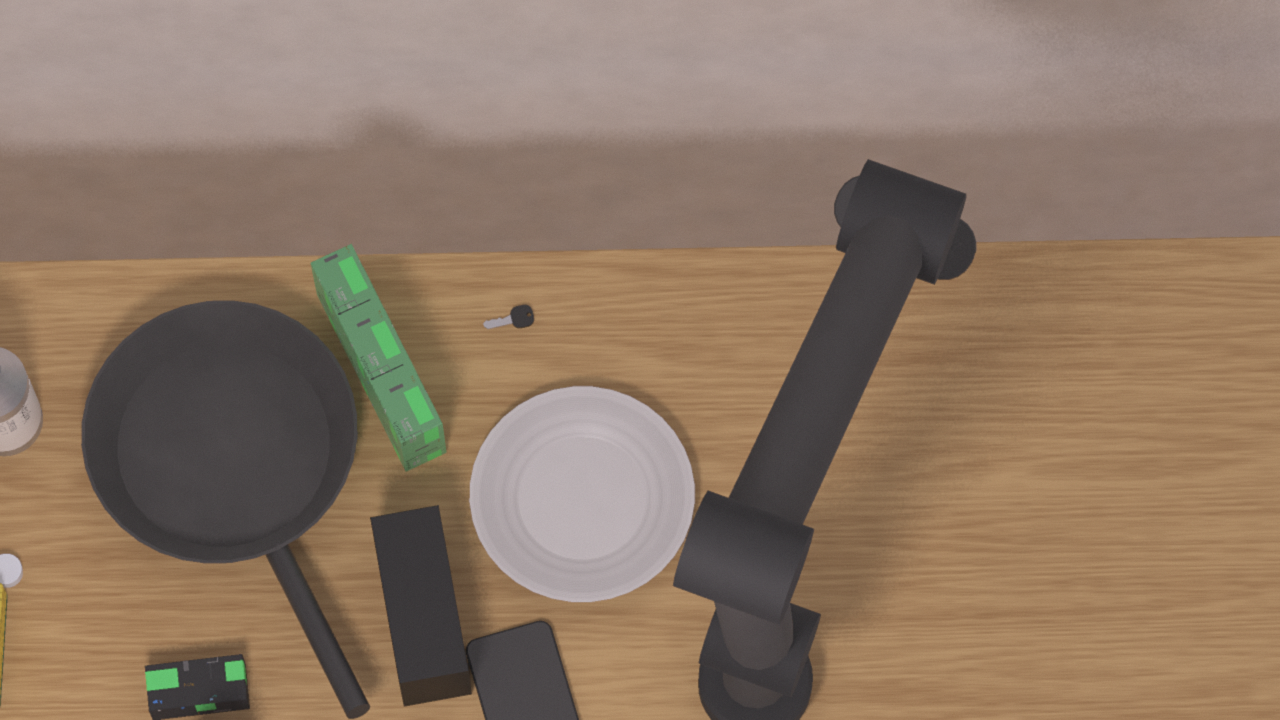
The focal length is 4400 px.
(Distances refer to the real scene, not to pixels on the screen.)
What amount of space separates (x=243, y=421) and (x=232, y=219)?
531 millimetres

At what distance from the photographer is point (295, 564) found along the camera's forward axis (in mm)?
3779

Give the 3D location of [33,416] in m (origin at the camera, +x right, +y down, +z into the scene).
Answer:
(-0.526, 0.049, 3.818)

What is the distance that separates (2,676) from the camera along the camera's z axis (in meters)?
3.791

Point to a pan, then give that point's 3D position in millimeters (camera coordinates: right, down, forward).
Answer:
(227, 447), at (-361, 77, 3854)

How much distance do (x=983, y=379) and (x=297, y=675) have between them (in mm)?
656

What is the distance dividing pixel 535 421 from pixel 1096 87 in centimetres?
63.7

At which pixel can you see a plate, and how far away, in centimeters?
(582, 494), 384.1 centimeters

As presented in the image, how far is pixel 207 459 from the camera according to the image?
3.851 meters

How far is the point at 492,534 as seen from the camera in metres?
3.818

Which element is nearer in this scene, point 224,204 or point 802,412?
point 802,412

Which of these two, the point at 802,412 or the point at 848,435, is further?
the point at 848,435

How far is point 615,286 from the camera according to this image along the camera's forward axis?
12.816 ft

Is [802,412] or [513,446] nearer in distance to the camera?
[802,412]

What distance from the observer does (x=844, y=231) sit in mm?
3376

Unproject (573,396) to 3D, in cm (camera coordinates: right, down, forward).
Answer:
(-5.8, 3.2, 385.7)

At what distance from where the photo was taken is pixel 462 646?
3715 mm

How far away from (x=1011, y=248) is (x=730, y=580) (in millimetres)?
871

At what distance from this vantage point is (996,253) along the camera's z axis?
12.850ft
